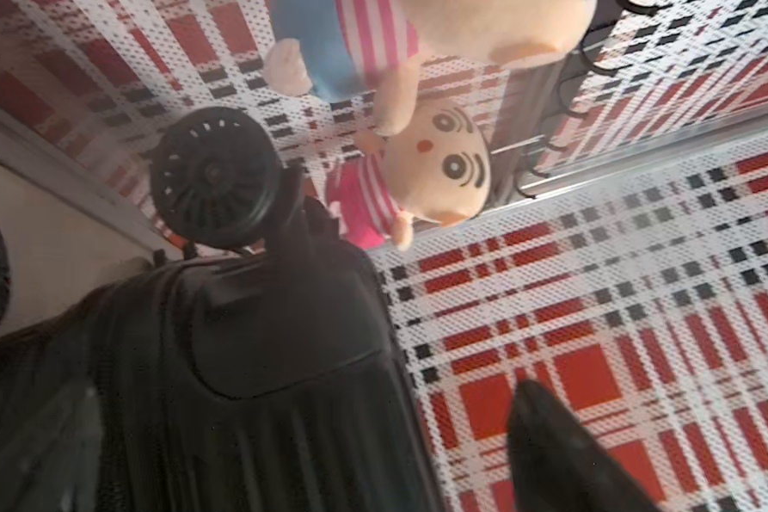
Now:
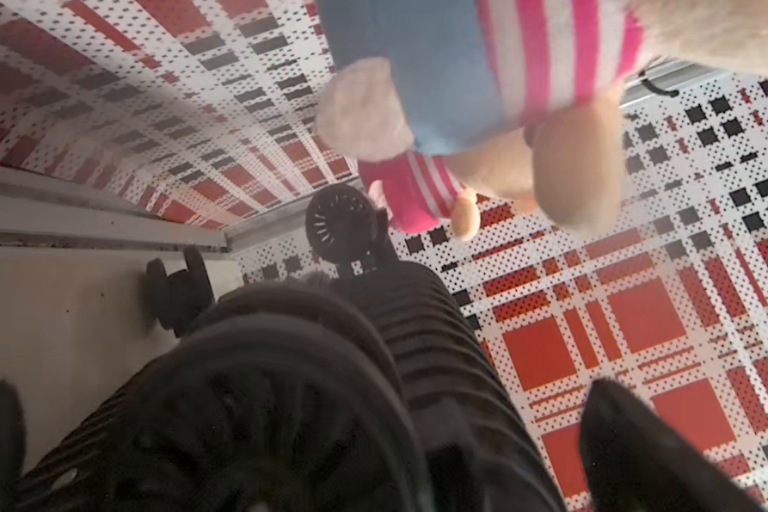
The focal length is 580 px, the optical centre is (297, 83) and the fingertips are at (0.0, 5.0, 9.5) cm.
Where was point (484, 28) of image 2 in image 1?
[342, 26]
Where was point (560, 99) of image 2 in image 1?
[381, 65]
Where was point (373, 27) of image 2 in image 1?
[291, 24]
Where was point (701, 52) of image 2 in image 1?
[442, 43]
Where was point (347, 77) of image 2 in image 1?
[278, 48]
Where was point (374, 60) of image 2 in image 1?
[291, 40]
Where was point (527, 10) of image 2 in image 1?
[360, 18]
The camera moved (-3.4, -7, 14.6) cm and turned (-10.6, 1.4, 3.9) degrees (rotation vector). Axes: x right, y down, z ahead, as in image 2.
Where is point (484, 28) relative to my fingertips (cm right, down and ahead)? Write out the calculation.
Same point in image 1: (342, 26)
Lens distortion: small
Without the rotation = (342, 26) rotated by (10.6, -1.4, -3.9) degrees = (321, -88)
Disparity in x = 321 - 484 = -163 px
Pixels from centre = 321 - 297 = 24 px
Depth = (focal length * move right - pixels from centre * move ahead) / disparity = (580 * (-3.4) - 24 * 14.6) / (-163) = (-1972 - 350.4) / (-163) = -2322.4 / (-163) = 14.2 cm
Right of the camera = (x - centre x) * depth / focal length = (484 - 297) * 14.2 / 580 = 4.6 cm
Down from the camera = (y - centre y) * depth / focal length = (28 - 83) * 14.2 / 580 = -1.3 cm
From the fingertips = (right, down, depth) - fingertips = (4.6, -1.3, 14.2) - (0.0, 5.0, 9.5) = (4.6, -6.3, 4.7) cm
Is that point where the fingertips would close? no
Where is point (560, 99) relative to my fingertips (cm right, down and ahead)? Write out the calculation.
Same point in image 1: (381, 65)
Lens distortion: small
Without the rotation = (381, 65) rotated by (10.6, -1.4, -3.9) degrees = (363, -49)
Disparity in x = 363 - 560 = -197 px
Pixels from centre = 363 - 297 = 66 px
Depth = (focal length * move right - pixels from centre * move ahead) / disparity = (580 * (-3.4) - 66 * 14.6) / (-197) = (-1972 - 963.6) / (-197) = -2935.6 / (-197) = 14.9 cm
Right of the camera = (x - centre x) * depth / focal length = (560 - 297) * 14.9 / 580 = 6.8 cm
Down from the camera = (y - centre y) * depth / focal length = (99 - 83) * 14.9 / 580 = 0.4 cm
From the fingertips = (right, down, depth) - fingertips = (6.8, 0.4, 14.9) - (0.0, 5.0, 9.5) = (6.8, -4.6, 5.4) cm
Is that point where the fingertips would close? no
